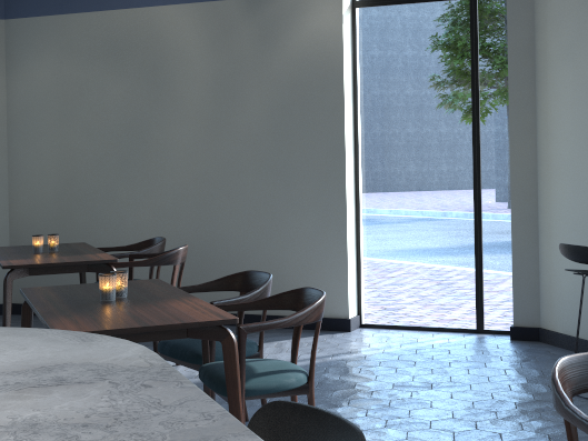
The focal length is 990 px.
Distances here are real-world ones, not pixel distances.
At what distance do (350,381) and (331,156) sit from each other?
2.23 meters

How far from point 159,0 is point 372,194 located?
2.47 meters

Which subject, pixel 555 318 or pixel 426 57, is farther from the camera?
pixel 426 57

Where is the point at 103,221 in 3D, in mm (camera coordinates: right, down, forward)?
(-1650, 5, 8689)

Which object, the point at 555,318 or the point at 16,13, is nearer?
the point at 555,318

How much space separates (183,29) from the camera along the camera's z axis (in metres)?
8.23

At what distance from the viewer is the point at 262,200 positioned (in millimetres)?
8025

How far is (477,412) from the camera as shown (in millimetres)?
5275

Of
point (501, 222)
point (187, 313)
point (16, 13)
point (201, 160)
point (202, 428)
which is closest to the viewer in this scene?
point (202, 428)

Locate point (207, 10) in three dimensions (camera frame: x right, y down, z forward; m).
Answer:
(-0.72, -1.74, 8.12)

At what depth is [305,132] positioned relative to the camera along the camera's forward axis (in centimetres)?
783

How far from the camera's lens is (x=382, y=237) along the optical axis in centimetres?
783

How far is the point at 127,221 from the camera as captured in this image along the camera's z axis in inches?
338

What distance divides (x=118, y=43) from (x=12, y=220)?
1932 millimetres

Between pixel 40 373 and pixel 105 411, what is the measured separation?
0.25m

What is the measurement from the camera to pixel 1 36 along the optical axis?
9.00 m

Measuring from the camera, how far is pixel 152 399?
120 cm

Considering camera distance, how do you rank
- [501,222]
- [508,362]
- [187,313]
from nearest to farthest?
[187,313]
[508,362]
[501,222]

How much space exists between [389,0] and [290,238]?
2.05 meters

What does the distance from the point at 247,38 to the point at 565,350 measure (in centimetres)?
349

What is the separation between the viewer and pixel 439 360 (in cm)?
661

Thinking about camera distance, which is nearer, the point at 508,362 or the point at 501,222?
the point at 508,362

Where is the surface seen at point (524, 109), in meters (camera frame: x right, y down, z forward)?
(1.68, -0.81, 7.08)
